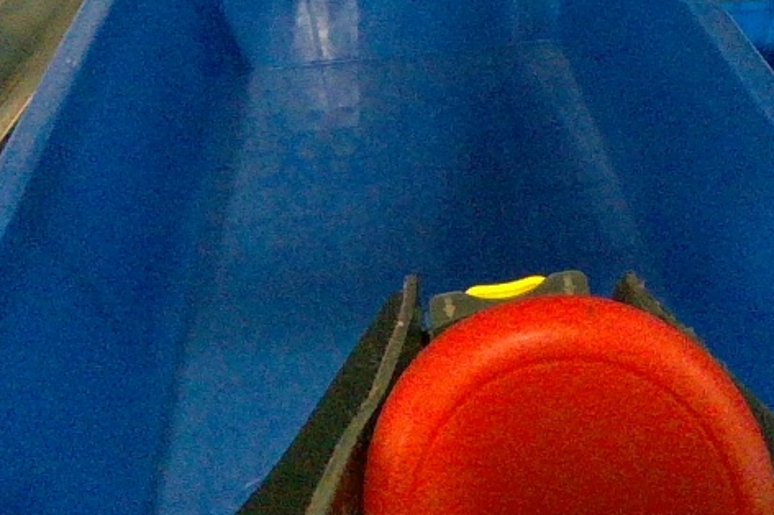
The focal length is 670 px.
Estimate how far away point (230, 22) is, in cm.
58.4
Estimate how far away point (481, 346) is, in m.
0.065
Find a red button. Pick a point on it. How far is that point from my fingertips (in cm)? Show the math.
Where the fingertips would meet: pixel (514, 315), depth ≈ 10.0 cm
Red button: pixel (573, 432), depth ≈ 6.2 cm
Forward = object depth − fingertip depth = 6.2 − 10.0 = -3.8 cm
Right of the fingertips ≈ 0.2 cm
Down from the fingertips ≈ 0.2 cm
Straight-line distance = √(forward² + right² + down²) = √((-3.8)² + 0.2² + 0.2²) = 3.8 cm
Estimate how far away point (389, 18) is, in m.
0.601
